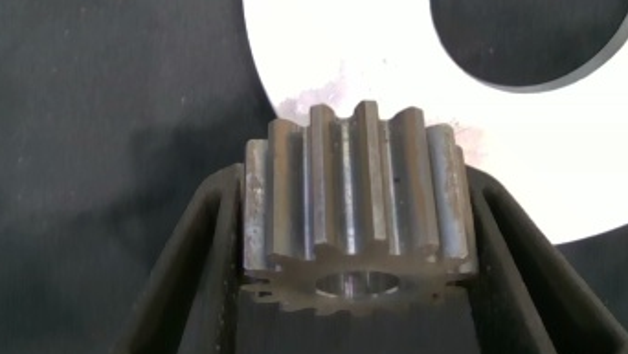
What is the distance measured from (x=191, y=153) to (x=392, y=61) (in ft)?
0.19

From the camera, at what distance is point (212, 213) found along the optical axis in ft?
0.34

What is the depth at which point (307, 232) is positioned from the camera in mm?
97

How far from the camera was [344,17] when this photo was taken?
0.481 ft

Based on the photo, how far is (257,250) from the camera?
0.10m

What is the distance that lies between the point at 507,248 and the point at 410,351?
0.10 m

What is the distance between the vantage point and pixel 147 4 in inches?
5.91

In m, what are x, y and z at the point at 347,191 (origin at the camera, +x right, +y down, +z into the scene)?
(0.005, 0.003, 0.098)

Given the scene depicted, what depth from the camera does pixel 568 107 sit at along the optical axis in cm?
15.3

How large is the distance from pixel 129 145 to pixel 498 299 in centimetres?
11.1

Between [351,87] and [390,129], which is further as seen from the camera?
[351,87]

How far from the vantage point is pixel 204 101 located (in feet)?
0.52

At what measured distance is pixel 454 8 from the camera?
14.8cm

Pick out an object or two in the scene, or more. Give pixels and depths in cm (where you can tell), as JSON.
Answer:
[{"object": "white ring-shaped plate", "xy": [320, 46]}, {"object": "smaller gear", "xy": [351, 202], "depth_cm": 9.7}]

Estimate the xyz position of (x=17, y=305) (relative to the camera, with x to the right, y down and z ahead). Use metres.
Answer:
(-0.095, 0.041, 0.185)

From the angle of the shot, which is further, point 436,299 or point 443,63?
point 443,63

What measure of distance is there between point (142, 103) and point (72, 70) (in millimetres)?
20
